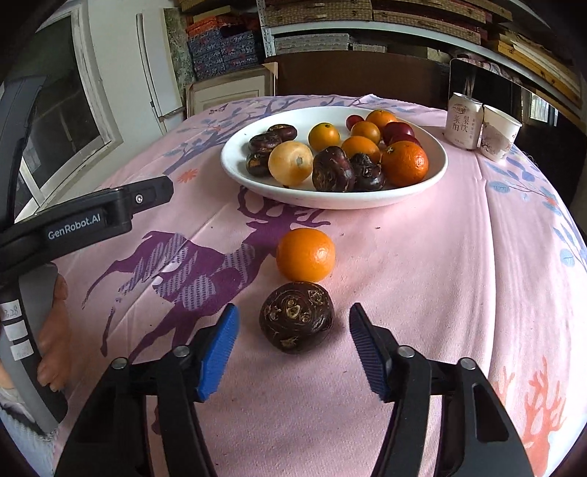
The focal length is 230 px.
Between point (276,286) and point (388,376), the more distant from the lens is point (276,286).
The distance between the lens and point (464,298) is 0.120 m.
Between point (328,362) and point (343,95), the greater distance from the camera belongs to point (343,95).
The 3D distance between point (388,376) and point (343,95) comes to 1.169 m.
